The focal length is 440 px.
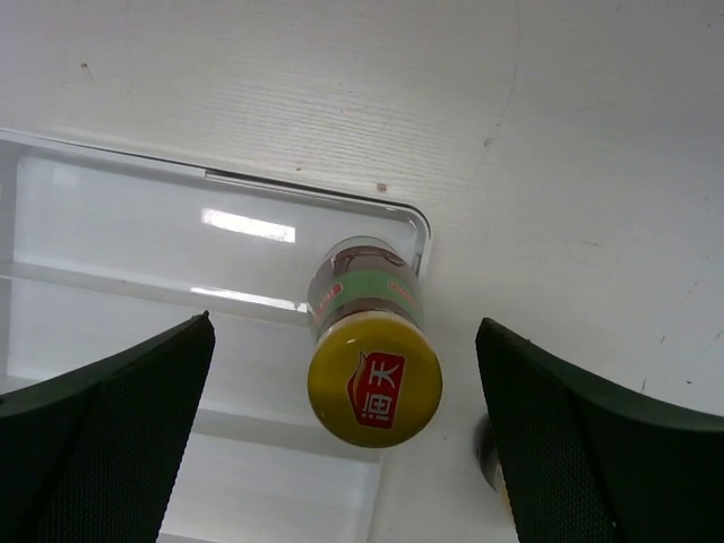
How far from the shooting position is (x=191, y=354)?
132 mm

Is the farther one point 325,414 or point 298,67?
point 298,67

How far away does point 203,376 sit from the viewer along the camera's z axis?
142mm

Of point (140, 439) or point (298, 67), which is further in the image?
point (298, 67)

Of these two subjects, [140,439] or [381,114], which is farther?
[381,114]

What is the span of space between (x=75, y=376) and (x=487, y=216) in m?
0.253

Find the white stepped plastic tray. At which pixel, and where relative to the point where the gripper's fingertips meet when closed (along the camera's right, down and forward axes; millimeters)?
[113, 226], offset (-157, -50, 139)

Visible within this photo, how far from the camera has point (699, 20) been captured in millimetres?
274

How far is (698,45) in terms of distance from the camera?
0.906ft

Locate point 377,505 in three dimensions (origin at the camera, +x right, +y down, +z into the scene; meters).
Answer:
(0.011, 0.166, 0.323)

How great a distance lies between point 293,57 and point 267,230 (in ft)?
0.365

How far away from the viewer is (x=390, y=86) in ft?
0.925

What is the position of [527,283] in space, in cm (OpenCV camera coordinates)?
(11.1, 0.3, 29.8)

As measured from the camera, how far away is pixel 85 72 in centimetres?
28.3

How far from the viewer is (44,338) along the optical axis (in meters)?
0.300

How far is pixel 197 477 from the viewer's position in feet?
1.038

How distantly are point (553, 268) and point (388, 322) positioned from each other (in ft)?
0.743

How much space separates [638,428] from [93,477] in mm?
96
